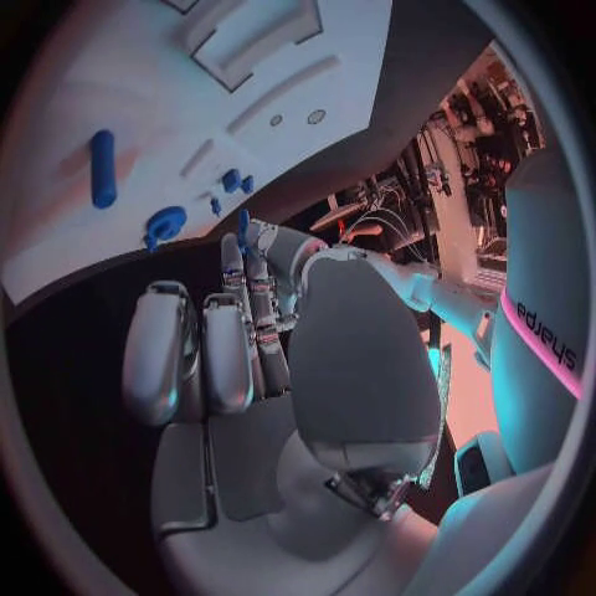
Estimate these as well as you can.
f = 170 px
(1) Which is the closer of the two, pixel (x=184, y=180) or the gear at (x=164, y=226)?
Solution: Pixel (x=184, y=180) is nearer the lens.
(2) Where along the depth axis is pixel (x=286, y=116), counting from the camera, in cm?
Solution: Depth: 13.1cm.
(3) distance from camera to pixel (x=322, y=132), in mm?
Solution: I'd estimate 185mm.
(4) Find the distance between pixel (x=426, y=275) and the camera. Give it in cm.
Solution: About 39.6cm from the camera.
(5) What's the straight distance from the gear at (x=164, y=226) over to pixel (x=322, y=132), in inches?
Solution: Close to 9.6in.
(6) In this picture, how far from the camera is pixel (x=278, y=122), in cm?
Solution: Around 13.6cm.
